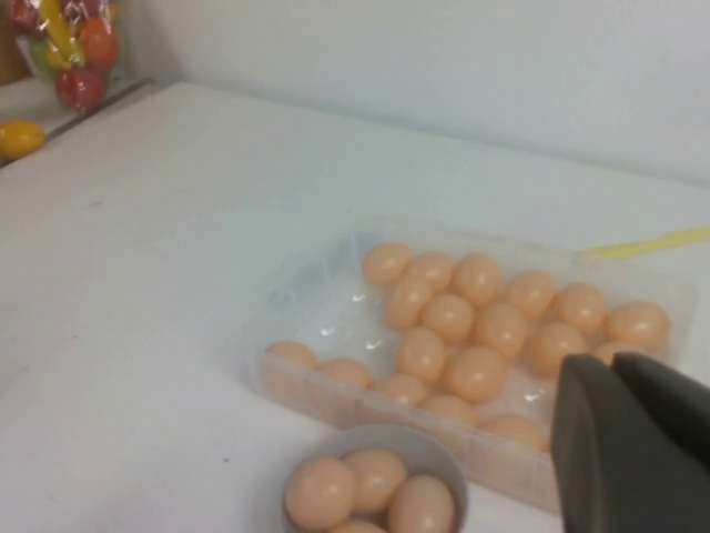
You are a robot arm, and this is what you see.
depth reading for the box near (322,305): 62.1 cm
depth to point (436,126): 85.6 cm
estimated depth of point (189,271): 71.3 cm
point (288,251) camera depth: 71.3 cm
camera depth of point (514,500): 45.3 cm
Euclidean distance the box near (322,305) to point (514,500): 24.8 cm
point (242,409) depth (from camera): 54.3 cm
